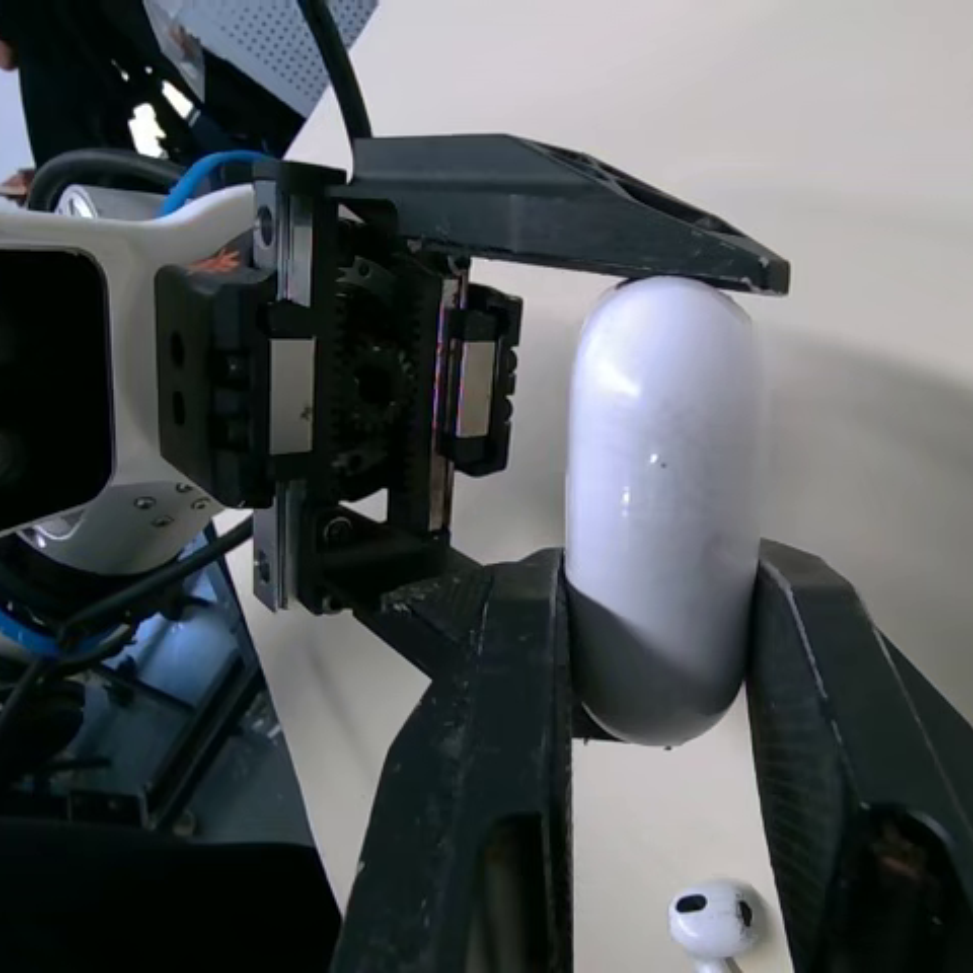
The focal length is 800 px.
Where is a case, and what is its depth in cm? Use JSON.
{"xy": [665, 467], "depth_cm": 7.7}
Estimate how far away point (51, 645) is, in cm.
25.9
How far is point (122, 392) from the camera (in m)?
0.134
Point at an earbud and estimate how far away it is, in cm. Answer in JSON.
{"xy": [716, 923], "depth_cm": 15.8}
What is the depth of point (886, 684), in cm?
6.7
